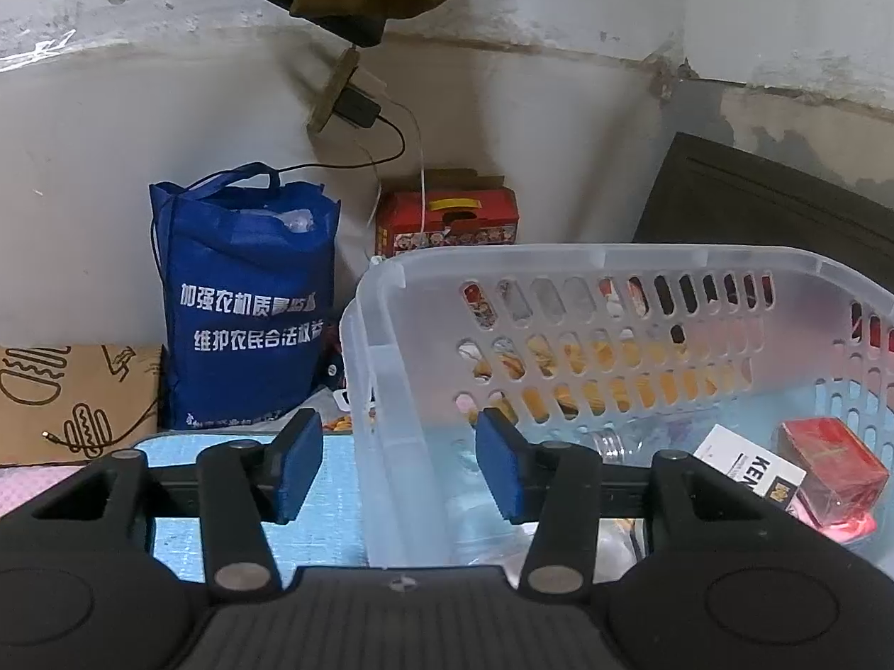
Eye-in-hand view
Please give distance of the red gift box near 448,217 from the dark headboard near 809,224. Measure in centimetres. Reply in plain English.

approx 71.8 centimeters

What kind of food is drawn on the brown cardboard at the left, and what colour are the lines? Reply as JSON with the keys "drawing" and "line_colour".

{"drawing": "burger", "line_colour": "black"}

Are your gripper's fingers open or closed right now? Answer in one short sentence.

My gripper's fingers are open.

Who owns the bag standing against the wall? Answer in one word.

Unknown

